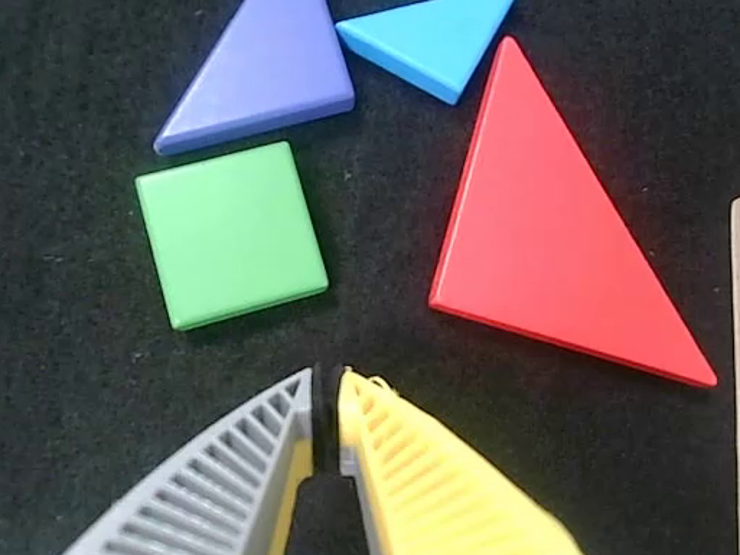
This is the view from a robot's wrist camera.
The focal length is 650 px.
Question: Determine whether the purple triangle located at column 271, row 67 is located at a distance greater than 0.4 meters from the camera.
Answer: No.

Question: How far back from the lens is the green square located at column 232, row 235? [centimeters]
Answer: The camera is 16 centimeters from the green square located at column 232, row 235.

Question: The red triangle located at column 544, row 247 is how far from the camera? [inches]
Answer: About 6 inches.

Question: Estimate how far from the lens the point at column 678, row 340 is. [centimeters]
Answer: 16 centimeters.

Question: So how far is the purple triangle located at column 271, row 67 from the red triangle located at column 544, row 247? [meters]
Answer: 0.08 meters or so.

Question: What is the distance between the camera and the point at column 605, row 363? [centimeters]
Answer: Maybe 16 centimeters.

